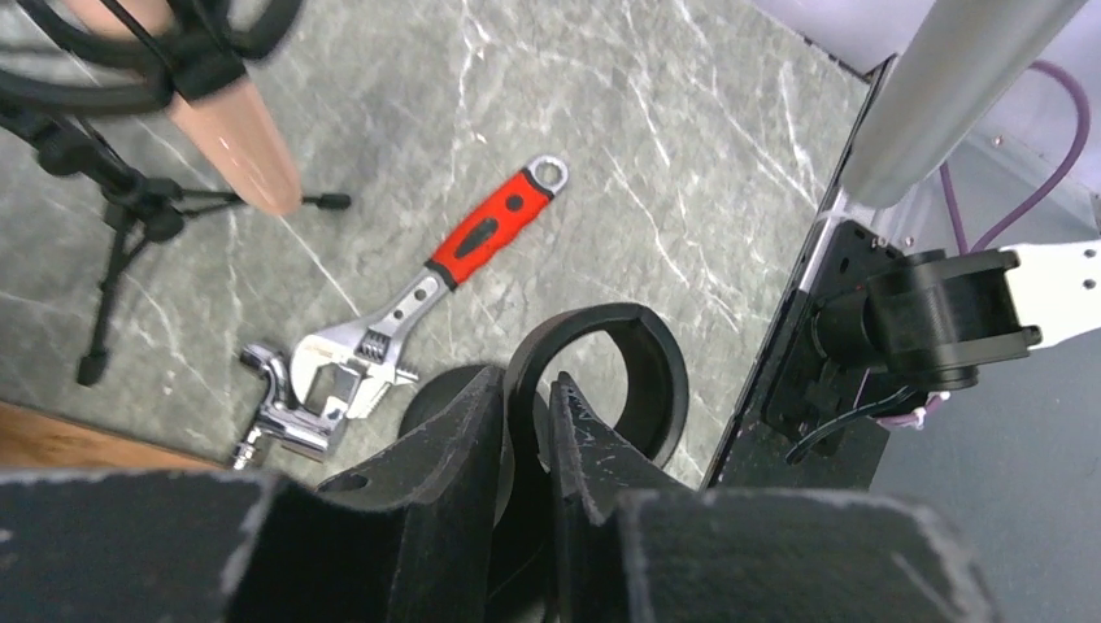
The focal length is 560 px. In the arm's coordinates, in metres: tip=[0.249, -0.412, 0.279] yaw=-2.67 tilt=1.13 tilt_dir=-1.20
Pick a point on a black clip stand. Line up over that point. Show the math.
Black clip stand: pixel (70, 146)
Spot straight below the gripper: (526, 380)
Error right in the picture: about -0.179 m
Error up in the picture: about 0.104 m
Picture right, in the arm's axes = (cos(yaw), sin(yaw)) = (cos(-2.67), sin(-2.67)) = (-0.891, -0.454)
Picture up, in the arm's axes = (-sin(yaw), cos(yaw)) = (0.454, -0.891)
Move = error right * picture right + error up * picture up = -0.179 * (-0.891, -0.454) + 0.104 * (0.454, -0.891) = (0.207, -0.011) m
Target = tip + move = (0.249, -0.412) + (0.207, -0.011) = (0.456, -0.423) m
Distance to move = sqrt(0.207^2 + (-0.011)^2) = 0.207 m
Lined up before moving (within 0.02 m)? 0.207 >= 0.02, so no
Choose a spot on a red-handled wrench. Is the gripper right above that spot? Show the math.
Red-handled wrench: pixel (357, 347)
Spot straight below the gripper: (526, 380)
Error right in the picture: about -0.072 m
Error up in the picture: about 0.047 m
Picture right, in the arm's axes = (cos(yaw), sin(yaw)) = (cos(-2.67), sin(-2.67)) = (-0.891, -0.454)
Picture up, in the arm's axes = (-sin(yaw), cos(yaw)) = (0.454, -0.891)
Move = error right * picture right + error up * picture up = -0.072 * (-0.891, -0.454) + 0.047 * (0.454, -0.891) = (0.085, -0.009) m
Target = tip + move = (0.249, -0.412) + (0.085, -0.009) = (0.334, -0.421) m
Distance to move = sqrt(0.085^2 + (-0.009)^2) = 0.085 m
Lined up (within 0.02 m)? 0.085 >= 0.02, so no
